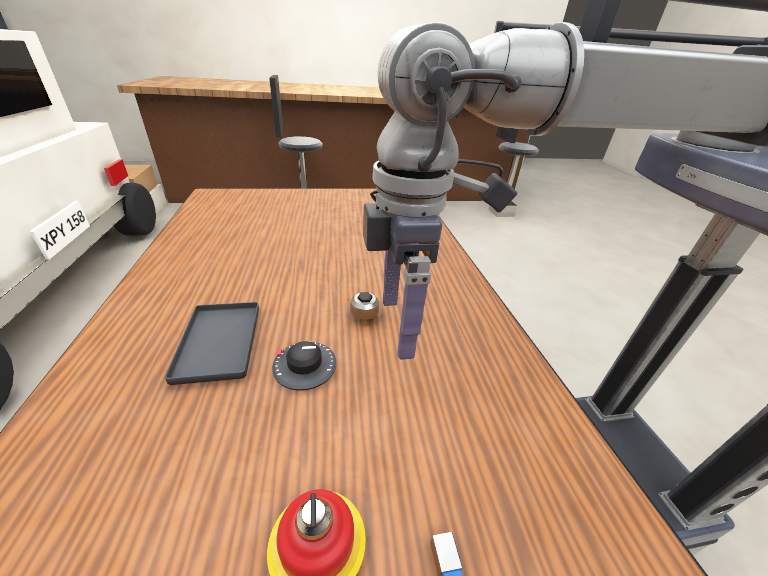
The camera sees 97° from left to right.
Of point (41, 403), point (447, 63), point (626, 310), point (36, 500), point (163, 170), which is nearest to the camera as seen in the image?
point (447, 63)

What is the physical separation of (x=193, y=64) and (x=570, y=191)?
4.711 m

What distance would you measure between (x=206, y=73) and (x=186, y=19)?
489mm

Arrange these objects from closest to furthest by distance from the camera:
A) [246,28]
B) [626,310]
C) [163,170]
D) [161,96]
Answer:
[626,310], [161,96], [163,170], [246,28]

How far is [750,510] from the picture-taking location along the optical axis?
1279mm

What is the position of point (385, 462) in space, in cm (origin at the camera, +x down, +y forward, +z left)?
(27.5, 53.9, -0.2)

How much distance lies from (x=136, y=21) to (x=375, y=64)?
2.542 meters

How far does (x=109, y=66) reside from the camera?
3.721 m

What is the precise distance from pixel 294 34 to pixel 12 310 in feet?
12.479

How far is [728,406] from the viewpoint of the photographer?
65.91 inches

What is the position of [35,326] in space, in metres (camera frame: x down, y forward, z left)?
(0.208, 1.841, 1.880)

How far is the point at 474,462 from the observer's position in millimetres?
547

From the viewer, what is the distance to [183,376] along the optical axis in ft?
2.125

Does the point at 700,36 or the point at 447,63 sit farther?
the point at 700,36

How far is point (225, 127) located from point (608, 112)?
3.407 meters

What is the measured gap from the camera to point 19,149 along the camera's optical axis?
68.84 inches

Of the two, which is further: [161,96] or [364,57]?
[364,57]

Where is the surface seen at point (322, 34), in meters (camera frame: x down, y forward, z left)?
(-2.882, 3.880, 0.699)

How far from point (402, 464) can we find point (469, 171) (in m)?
3.553

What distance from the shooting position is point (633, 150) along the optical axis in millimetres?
5136

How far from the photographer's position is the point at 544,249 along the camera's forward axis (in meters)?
2.951

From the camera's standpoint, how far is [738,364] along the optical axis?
1.921 m

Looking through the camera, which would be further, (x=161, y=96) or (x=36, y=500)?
(x=161, y=96)
